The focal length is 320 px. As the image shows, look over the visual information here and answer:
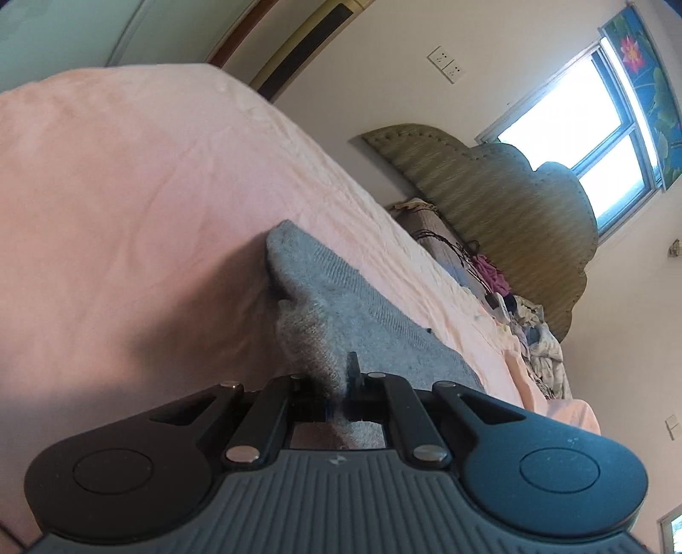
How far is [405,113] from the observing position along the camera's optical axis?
4.007 ft

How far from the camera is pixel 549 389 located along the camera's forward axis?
3.864ft

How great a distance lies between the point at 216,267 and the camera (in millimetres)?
237

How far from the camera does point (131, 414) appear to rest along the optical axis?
5.10 inches

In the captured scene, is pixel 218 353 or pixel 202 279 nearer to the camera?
pixel 218 353

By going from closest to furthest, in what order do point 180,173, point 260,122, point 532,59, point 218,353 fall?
point 218,353 < point 180,173 < point 260,122 < point 532,59

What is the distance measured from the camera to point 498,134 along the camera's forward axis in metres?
1.24

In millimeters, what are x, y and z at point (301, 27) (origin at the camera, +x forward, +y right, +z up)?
(869, -125, 916)

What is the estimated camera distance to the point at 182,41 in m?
0.76

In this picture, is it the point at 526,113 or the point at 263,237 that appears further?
the point at 526,113

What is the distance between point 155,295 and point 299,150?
423 mm

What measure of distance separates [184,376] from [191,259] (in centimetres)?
9.2

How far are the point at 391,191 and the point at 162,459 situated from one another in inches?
59.06

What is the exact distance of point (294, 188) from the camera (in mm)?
420

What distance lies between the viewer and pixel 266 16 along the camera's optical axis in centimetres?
98.7

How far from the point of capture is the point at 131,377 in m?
0.14

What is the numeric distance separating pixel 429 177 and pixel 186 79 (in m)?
1.19

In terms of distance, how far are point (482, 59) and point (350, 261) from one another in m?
1.30

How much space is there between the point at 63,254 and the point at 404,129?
1357 mm

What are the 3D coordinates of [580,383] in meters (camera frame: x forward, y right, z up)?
(1.646, 1.689, -0.701)

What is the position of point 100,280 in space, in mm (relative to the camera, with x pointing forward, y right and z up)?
(154, -142, 1)

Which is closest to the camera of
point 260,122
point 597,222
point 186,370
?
point 186,370

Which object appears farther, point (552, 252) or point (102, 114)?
point (552, 252)
